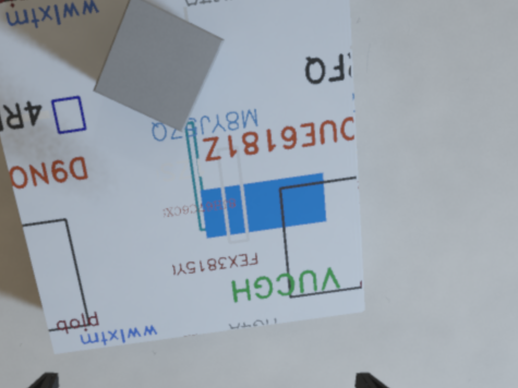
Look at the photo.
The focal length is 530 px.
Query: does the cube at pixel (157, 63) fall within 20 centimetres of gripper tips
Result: yes
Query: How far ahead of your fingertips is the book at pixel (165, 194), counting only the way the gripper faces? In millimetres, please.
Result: 72 millimetres
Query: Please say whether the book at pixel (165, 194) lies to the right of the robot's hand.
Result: no
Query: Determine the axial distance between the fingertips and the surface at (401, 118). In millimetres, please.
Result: 102 millimetres
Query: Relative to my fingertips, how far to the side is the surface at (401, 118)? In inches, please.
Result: right 3.6 inches
